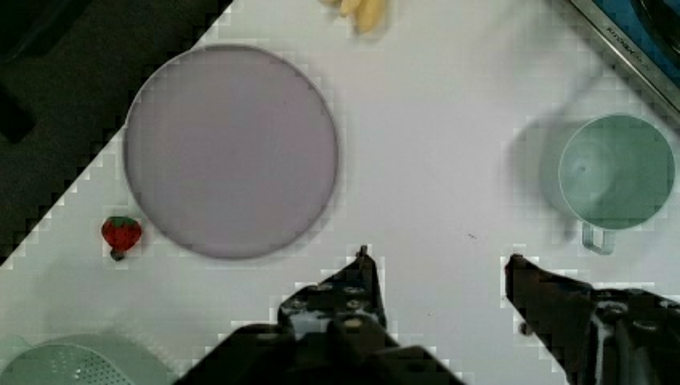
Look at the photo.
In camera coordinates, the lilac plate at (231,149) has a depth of 51cm.
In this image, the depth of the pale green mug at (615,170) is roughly 53cm.
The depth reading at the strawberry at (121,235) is 52cm.
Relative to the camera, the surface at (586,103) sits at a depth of 54cm.
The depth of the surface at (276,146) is 52cm.
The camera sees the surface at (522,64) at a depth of 54cm.
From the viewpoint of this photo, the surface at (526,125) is 54cm away.
